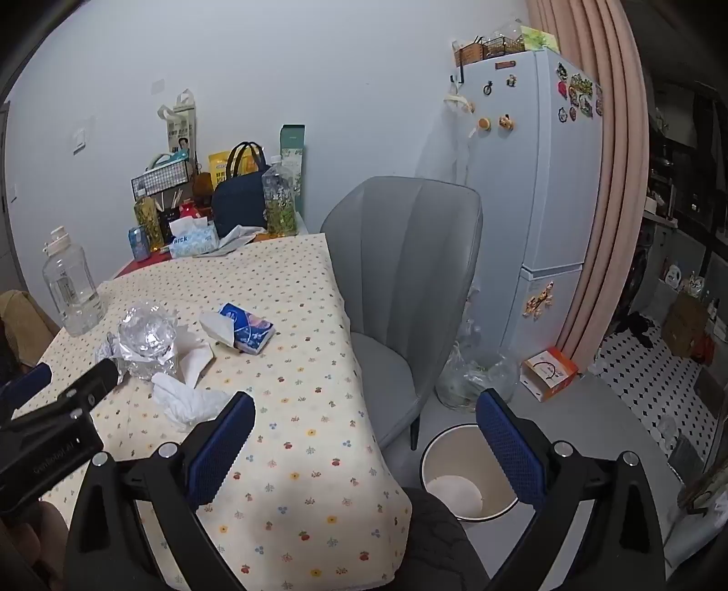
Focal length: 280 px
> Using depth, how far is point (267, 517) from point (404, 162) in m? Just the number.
1.281
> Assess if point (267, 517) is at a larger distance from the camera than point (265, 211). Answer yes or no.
no
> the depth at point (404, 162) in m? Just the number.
1.111
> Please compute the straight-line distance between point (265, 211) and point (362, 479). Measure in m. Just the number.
0.758
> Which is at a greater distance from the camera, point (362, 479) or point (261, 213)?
point (261, 213)
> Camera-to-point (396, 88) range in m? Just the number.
0.913
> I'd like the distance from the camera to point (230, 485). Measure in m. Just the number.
0.185
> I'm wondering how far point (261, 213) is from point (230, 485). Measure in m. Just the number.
0.740
